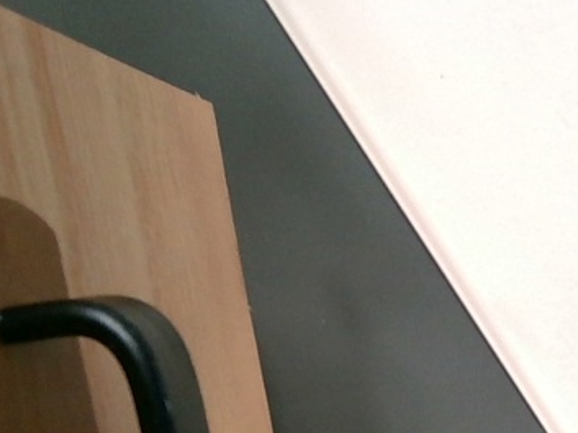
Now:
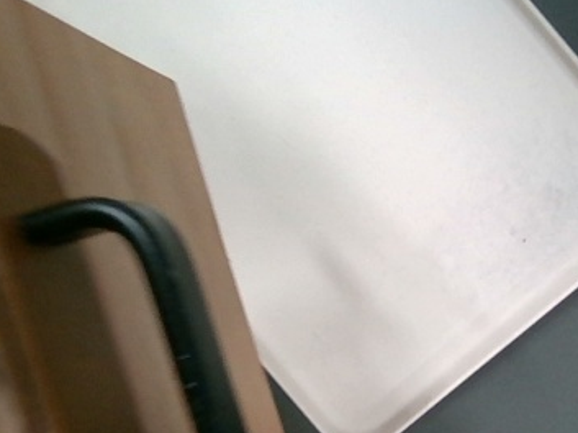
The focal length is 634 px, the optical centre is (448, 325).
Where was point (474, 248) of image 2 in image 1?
out of view
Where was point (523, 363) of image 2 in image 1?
out of view
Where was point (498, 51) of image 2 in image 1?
out of view
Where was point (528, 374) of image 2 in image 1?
out of view
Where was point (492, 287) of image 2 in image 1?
out of view
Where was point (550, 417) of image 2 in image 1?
out of view
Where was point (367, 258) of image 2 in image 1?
out of view
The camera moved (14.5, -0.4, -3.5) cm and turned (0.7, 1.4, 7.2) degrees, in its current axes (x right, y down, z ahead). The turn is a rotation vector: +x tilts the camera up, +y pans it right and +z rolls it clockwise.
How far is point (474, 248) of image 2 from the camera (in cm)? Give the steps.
Same point in image 1: out of view, so can't triangulate
Depth by eye ≈ 39.4 cm
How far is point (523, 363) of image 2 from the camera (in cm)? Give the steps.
Same point in image 1: out of view, so can't triangulate
Depth by eye ≈ 40.2 cm
